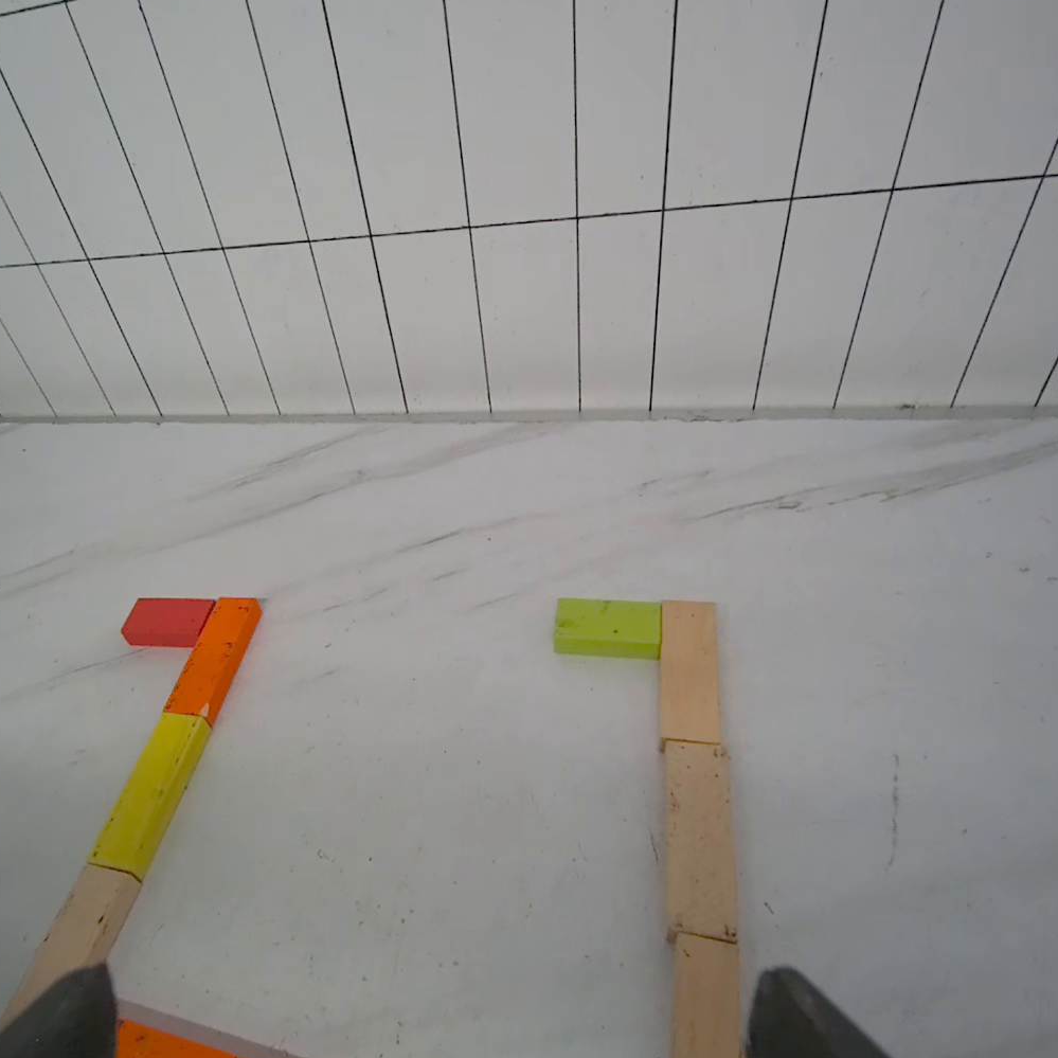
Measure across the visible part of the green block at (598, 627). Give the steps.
Real span ≈ 5.9 cm
Opposite edges: (556, 625), (660, 631)
Span in pixels = √((660 - 556)² + (631 - 625)²) = 104 px
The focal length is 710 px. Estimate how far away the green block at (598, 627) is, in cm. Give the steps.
Distance = focal length × real span / span in pixels = 710 × 5.9 / 104 = 40.3 cm
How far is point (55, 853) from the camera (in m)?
0.396
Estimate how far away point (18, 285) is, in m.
0.643
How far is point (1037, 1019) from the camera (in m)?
0.274
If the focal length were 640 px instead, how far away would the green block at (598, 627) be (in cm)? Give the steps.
Distance = focal length × real span / span in pixels = 640 × 5.9 / 104 = 36.3 cm
